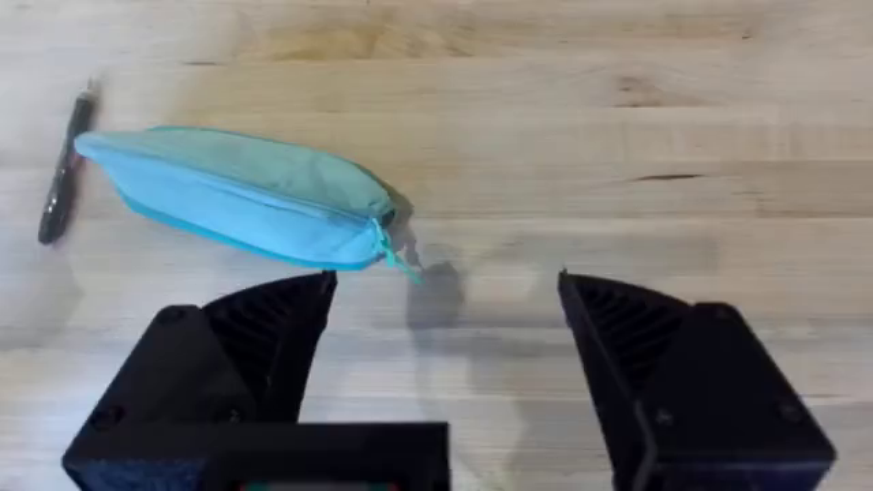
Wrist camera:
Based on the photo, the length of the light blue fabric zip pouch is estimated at 214 mm.
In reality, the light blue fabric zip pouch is 83 mm wide.
